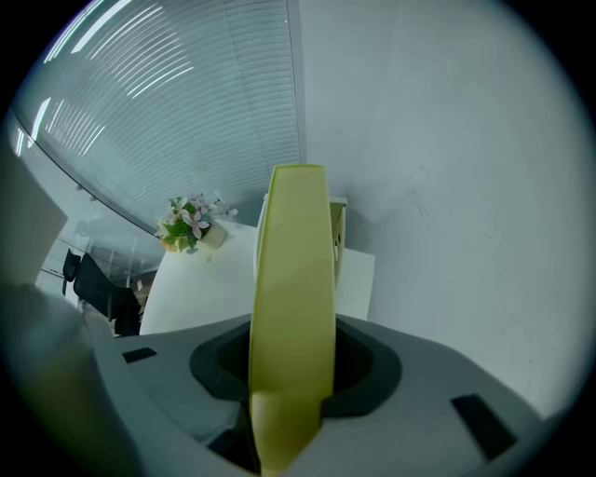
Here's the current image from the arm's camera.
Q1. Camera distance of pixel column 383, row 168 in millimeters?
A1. about 454 millimeters

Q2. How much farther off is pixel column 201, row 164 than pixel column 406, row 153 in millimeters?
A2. about 171 millimeters

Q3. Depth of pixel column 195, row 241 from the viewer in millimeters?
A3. about 354 millimeters

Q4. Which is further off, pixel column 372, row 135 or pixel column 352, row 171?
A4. pixel column 352, row 171

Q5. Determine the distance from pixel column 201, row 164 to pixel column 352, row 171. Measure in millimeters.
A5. about 711 millimeters

